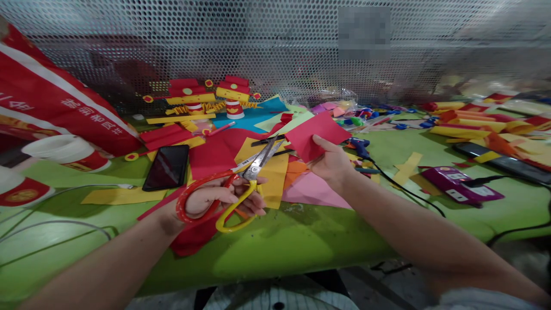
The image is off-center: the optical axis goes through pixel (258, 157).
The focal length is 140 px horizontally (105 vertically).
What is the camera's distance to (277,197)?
0.261 meters

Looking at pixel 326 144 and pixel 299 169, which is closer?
pixel 326 144

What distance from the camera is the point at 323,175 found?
0.781 feet

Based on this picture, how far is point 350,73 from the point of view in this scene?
57.3 cm

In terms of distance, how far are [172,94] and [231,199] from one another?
1.520 ft

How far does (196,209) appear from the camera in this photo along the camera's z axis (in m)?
0.166

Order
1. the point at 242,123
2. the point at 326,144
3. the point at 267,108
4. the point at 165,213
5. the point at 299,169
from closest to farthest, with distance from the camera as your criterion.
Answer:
1. the point at 165,213
2. the point at 326,144
3. the point at 299,169
4. the point at 242,123
5. the point at 267,108

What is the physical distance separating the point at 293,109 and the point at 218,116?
0.290 m

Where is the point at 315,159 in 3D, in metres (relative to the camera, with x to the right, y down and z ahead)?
(0.110, 0.006, 0.261)

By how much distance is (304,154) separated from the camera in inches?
9.64

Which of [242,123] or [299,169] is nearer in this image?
[299,169]

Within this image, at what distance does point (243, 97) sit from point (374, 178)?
1.575ft

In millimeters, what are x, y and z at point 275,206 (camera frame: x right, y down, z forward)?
(31, 116, 244)

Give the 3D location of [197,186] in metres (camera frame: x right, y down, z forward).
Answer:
(-0.076, 0.047, 0.167)

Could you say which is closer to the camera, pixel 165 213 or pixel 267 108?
pixel 165 213

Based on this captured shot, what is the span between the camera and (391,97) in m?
0.662

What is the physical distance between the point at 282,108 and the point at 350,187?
462 millimetres

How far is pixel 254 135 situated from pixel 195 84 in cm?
26.8

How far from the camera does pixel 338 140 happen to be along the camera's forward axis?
9.95 inches

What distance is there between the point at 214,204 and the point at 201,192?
30 millimetres

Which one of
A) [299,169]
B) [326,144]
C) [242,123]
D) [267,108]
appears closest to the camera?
[326,144]

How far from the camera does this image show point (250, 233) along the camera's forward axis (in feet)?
0.720

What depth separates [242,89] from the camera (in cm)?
44.2
